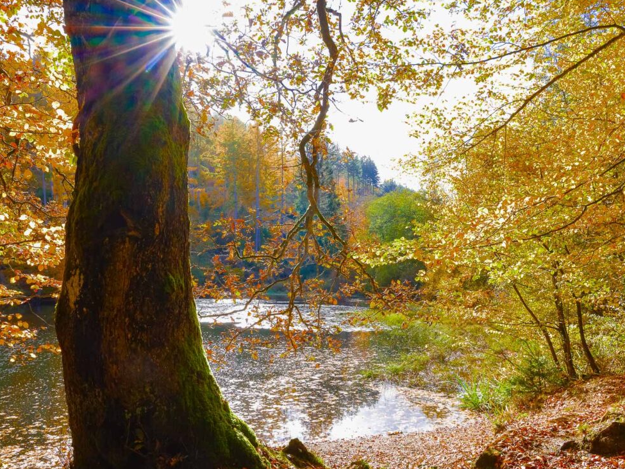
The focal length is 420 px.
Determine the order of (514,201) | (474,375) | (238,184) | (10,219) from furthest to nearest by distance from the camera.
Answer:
(238,184) → (474,375) → (10,219) → (514,201)

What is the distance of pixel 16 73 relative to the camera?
350cm

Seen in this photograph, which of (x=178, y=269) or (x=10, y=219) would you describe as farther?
(x=10, y=219)

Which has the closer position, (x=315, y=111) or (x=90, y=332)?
(x=90, y=332)

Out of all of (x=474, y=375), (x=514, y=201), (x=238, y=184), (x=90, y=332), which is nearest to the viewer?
(x=90, y=332)

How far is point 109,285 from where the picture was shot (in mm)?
2711

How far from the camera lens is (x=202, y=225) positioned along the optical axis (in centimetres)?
503

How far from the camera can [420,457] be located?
668 cm

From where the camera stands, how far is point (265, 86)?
5.48 meters

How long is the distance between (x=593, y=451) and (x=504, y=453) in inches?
31.3

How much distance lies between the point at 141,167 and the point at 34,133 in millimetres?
1535

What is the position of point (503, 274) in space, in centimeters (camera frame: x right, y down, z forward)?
(312, 66, 709)

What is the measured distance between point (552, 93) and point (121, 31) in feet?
33.6

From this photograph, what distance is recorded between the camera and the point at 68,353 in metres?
2.76

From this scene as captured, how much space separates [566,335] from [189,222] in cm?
901

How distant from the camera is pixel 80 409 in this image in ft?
9.08

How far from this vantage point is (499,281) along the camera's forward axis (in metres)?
8.00

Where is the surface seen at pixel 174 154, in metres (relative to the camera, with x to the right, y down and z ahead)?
(-1.04, -0.60, 3.08)

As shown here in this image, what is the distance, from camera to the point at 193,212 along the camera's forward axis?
36.1 metres

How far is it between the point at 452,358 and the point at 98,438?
1365 cm

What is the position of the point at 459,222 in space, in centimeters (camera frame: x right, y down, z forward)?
(198, -17, 579)

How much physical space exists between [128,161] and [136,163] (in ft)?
0.19

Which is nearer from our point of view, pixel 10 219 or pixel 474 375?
pixel 10 219
